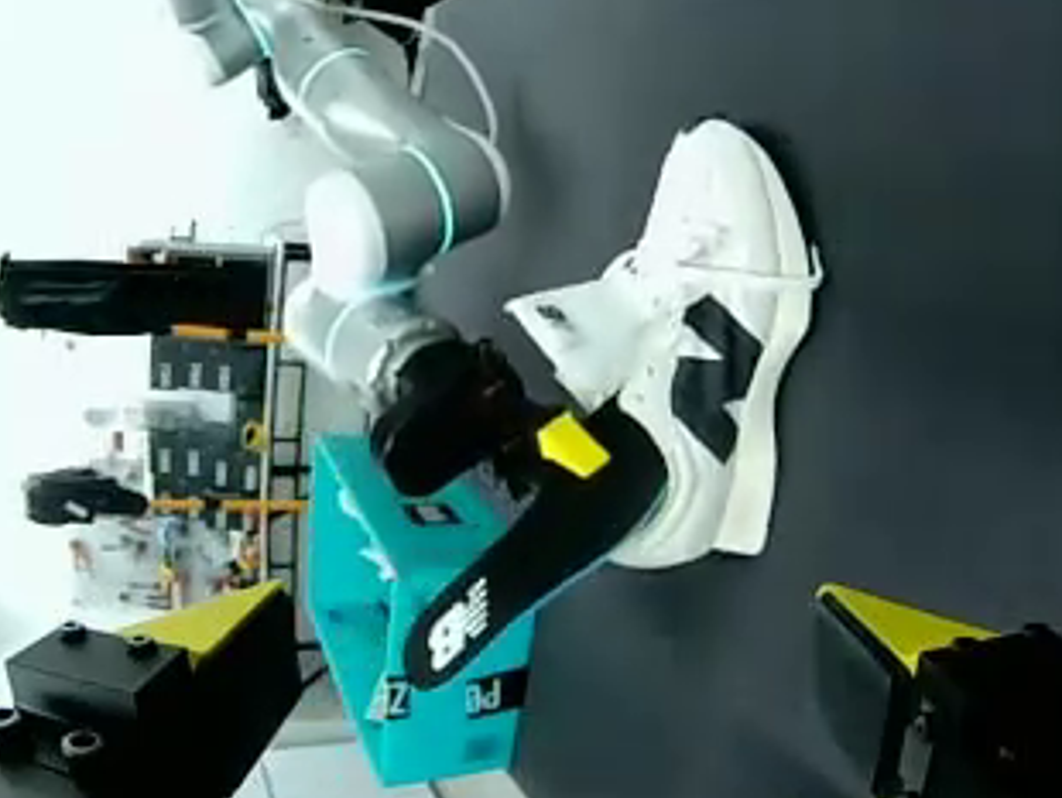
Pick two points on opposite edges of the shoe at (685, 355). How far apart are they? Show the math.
Actual size ≈ 15.7 cm
Endpoints: (579, 399), (810, 304)
Size in pixels = √((810 − 579)² + (399 − 304)²) = 250 px
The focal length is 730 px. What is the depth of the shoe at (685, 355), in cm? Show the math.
Distance from the camera = focal length × actual size ÷ size in pixels = 730 × 15.7 ÷ 250 = 45.8 cm
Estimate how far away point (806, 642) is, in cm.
40.6
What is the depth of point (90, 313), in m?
2.083
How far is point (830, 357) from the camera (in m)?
0.414
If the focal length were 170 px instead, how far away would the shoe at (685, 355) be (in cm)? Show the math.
Distance from the camera = focal length × actual size ÷ size in pixels = 170 × 15.7 ÷ 250 = 10.7 cm
